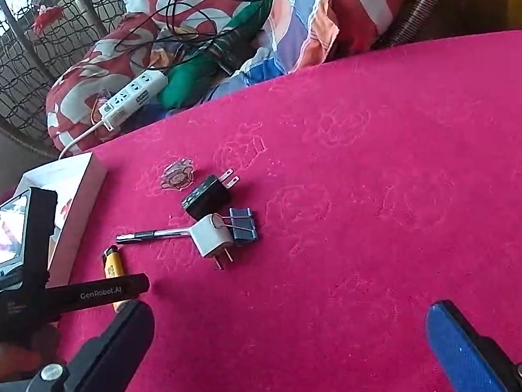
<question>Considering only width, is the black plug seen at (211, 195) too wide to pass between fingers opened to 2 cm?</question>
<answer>yes</answer>
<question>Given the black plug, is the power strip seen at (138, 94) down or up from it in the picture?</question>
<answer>up</answer>
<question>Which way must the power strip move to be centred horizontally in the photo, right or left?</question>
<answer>right</answer>
